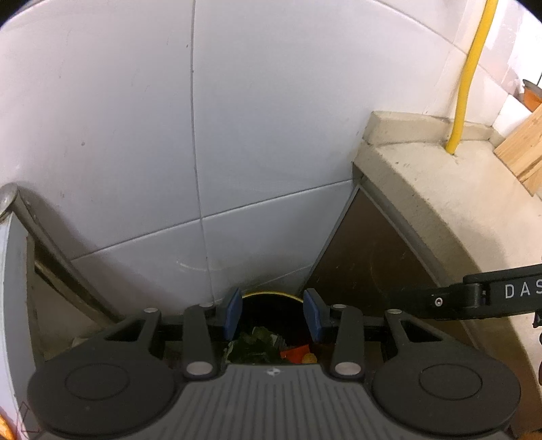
Q: Depth estimate for pixel (126, 288), please. Roughly is fine.
A: ~29 cm
Q: Need depth of pixel (380, 230) from the camera. Roughly is fine.
A: ~33 cm
Q: Find the distance between pixel (294, 76) and the camera. Roughly is fine.
A: ~18 cm
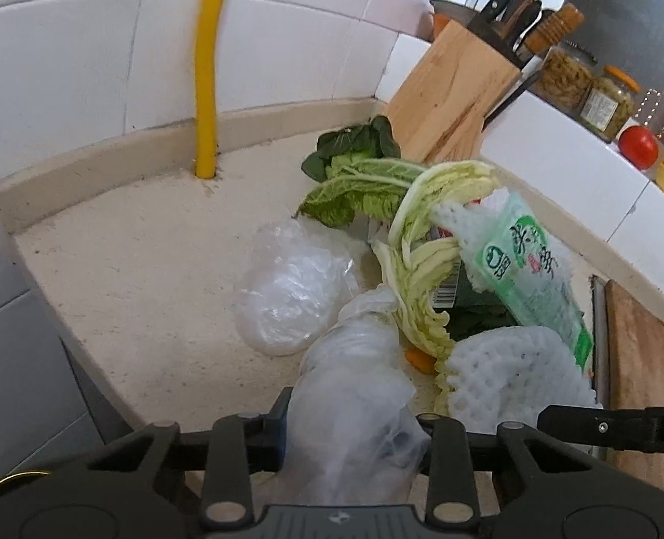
Q: Depth estimate for pixel (277, 448), please. Roughly is fine.
A: ~9 cm
Q: Need depth of pixel (194, 367) from the camera. Roughly is fine.
A: ~19 cm
Q: Find the distance between pixel (554, 285) and the camera. Roughly is fine.
A: ~24 cm
